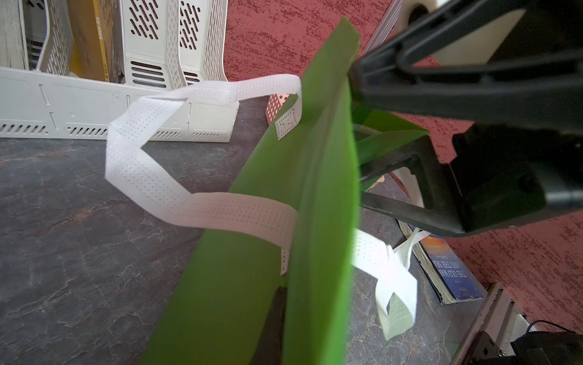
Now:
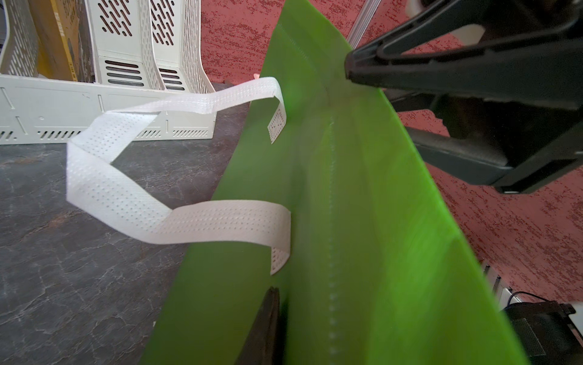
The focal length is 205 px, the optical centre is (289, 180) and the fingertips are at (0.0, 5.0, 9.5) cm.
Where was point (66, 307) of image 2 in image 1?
[87, 301]
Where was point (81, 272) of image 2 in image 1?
[101, 268]
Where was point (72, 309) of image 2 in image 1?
[92, 303]
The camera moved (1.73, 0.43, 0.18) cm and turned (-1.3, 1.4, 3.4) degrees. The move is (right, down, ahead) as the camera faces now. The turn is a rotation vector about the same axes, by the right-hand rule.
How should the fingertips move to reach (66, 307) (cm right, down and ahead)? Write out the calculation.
In image 1: (87, 301)
Lens distortion: small
Without the rotation = (87, 301) rotated by (1.3, -1.4, -3.4) degrees = (87, 310)
Parallax in x = 87 - 66 = 21 px
Pixels from centre = 87 - 289 = -202 px
Depth = (focal length · move right - pixels from centre · move ahead) / parallax = (205 · 1.73 - (-202) · 0.18) / 21 = (354.65 - (-36.36)) / 21 = 391.01 / 21 = 18.6 cm
Right of the camera ≈ -20.3 cm
Down from the camera ≈ 10.8 cm
From the fingertips = (right, down, depth) - fingertips = (-20.3, 10.8, 18.6) - (0.0, 5.0, 9.5) = (-20.3, 5.8, 9.1) cm
Between the fingers? no
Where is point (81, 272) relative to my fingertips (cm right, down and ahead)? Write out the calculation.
In image 1: (101, 268)
Lens distortion: small
Without the rotation = (101, 268) rotated by (1.3, -1.4, -3.4) degrees = (99, 276)
Parallax in x = 99 - 81 = 18 px
Pixels from centre = 99 - 289 = -190 px
Depth = (focal length · move right - pixels from centre · move ahead) / parallax = (205 · 1.73 - (-190) · 0.18) / 18 = (354.65 - (-34.2)) / 18 = 388.85 / 18 = 21.6 cm
Right of the camera ≈ -22.1 cm
Down from the camera ≈ 9.1 cm
From the fingertips = (right, down, depth) - fingertips = (-22.1, 9.1, 21.6) - (0.0, 5.0, 9.5) = (-22.1, 4.1, 12.1) cm
Between the fingers? no
